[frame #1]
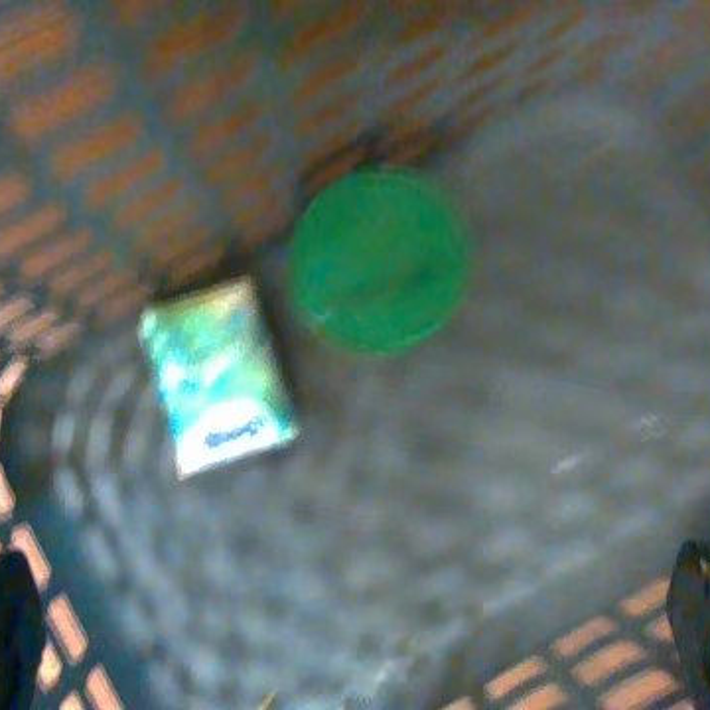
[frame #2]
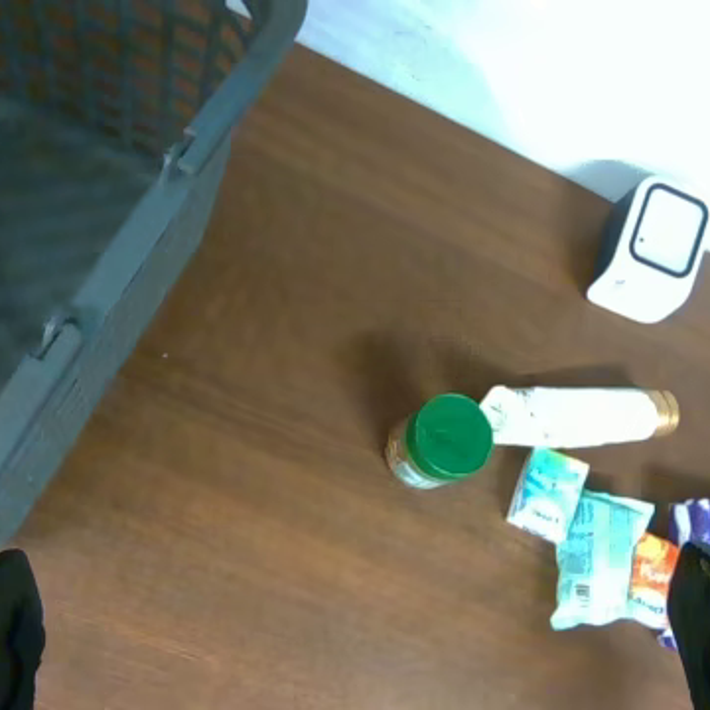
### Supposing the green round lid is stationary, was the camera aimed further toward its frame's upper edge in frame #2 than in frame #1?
yes

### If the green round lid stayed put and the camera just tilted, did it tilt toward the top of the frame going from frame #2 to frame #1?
no

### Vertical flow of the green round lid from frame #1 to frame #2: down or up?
down

